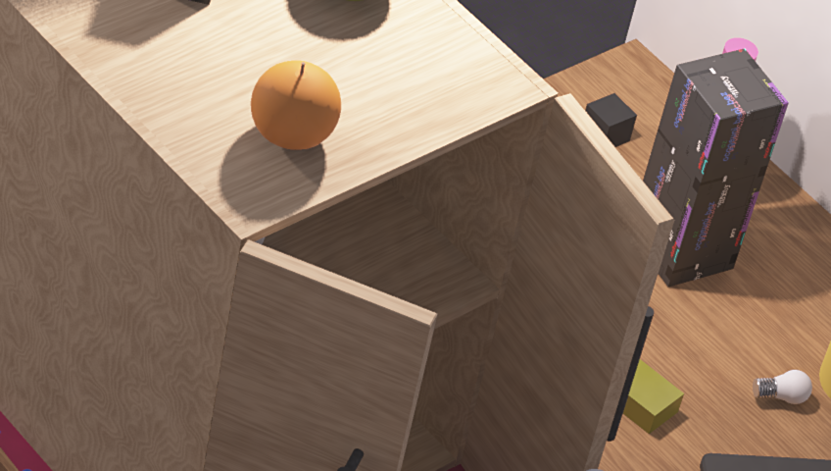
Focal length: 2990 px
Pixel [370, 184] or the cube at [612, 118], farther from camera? cube at [612, 118]
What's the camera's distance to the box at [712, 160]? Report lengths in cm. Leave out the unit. 251
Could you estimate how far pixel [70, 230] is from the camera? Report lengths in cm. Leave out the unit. 219
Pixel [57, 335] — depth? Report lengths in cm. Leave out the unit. 227
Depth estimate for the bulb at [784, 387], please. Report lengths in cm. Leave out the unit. 252
